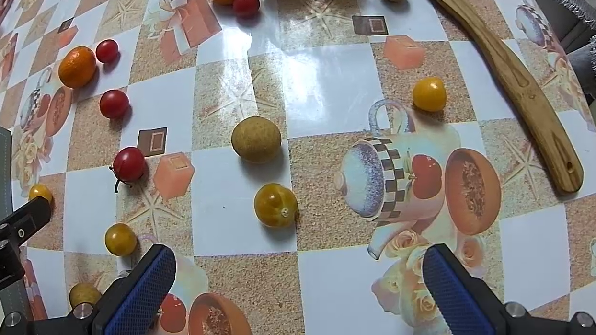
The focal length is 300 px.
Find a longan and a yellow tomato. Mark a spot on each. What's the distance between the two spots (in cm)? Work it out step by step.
Longan: pixel (255, 141), depth ≈ 15.7 cm
Yellow tomato: pixel (275, 204), depth ≈ 15.0 cm
Offset in the image plane ≈ 3.5 cm
Depth offset = 15.7 - 15.0 = 0.7 cm
Straight-line distance = √(offset in the image plane² + depth offset²) = √(3.5² + 0.7²) = 3.6 cm
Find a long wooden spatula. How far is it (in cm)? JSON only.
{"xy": [497, 61], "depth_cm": 16.5}
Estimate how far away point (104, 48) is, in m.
0.199
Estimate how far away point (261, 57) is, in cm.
19.5
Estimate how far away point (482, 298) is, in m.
0.068
